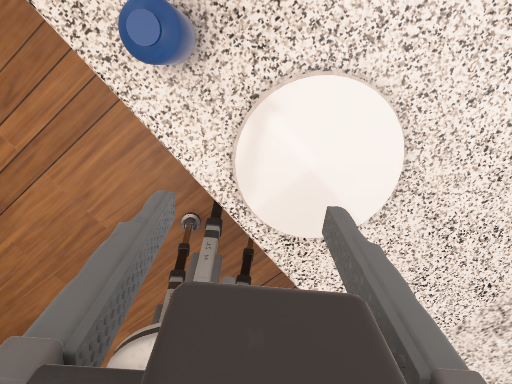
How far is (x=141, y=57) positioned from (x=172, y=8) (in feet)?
0.20

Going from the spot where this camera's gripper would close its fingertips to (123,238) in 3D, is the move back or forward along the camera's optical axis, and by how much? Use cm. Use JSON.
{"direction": "back", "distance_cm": 5.3}

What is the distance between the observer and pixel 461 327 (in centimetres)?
62.7

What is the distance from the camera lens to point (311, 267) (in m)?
0.57

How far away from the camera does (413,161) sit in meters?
0.49

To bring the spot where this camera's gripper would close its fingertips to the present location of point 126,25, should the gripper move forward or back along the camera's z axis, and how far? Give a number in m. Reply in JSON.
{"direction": "forward", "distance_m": 0.146}

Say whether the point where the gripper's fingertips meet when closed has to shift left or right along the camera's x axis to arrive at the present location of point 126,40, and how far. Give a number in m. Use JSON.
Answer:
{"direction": "left", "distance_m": 0.136}

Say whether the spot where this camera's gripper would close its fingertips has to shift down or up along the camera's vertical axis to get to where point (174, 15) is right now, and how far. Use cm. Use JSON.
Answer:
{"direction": "up", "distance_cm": 19.8}

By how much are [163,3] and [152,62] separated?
6.0cm

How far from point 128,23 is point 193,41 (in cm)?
10.8

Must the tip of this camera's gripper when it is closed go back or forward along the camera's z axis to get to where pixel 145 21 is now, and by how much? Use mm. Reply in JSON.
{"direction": "forward", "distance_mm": 145}

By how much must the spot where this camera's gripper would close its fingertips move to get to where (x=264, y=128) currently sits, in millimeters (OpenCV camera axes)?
(15, -105, 286)

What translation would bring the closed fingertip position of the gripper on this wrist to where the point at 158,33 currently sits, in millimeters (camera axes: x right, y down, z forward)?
(-97, -174, 149)

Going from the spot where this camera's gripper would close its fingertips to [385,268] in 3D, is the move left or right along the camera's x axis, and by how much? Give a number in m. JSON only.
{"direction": "right", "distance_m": 0.051}

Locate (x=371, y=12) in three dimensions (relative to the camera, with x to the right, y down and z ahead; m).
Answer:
(0.155, -0.240, 0.414)

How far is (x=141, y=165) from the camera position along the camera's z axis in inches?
57.29

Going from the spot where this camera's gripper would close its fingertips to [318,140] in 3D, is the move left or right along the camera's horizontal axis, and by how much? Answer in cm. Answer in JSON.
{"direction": "right", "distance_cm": 9.6}

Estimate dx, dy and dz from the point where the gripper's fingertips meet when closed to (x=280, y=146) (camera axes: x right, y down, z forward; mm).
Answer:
(40, -79, 295)

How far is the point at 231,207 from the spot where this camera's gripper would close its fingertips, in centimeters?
35.3

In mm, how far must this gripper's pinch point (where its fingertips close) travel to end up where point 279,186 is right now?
323
